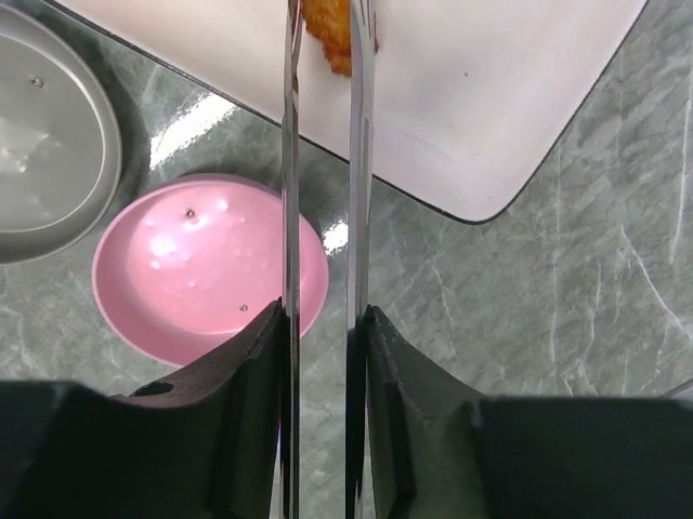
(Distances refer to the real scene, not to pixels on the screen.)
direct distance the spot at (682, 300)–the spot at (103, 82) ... 37 centimeters
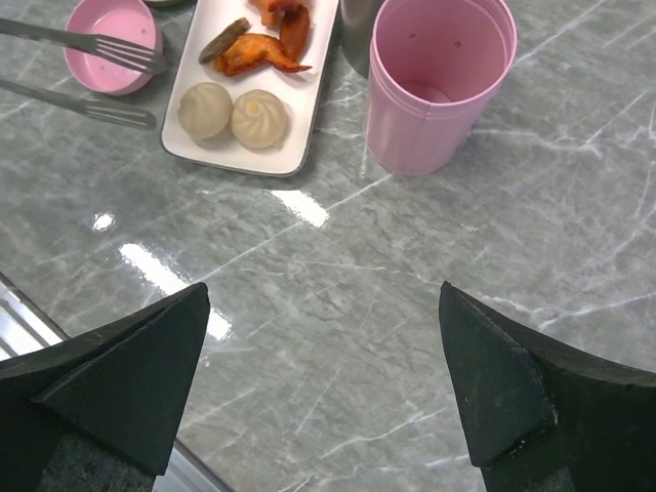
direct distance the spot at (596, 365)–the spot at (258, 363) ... 37 centimeters
